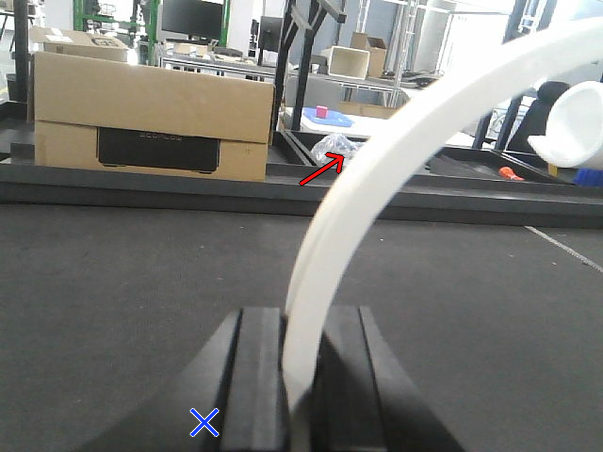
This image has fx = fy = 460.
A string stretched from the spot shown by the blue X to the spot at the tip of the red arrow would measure 204.2 cm.
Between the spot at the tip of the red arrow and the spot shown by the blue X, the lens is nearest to the spot shown by the blue X.
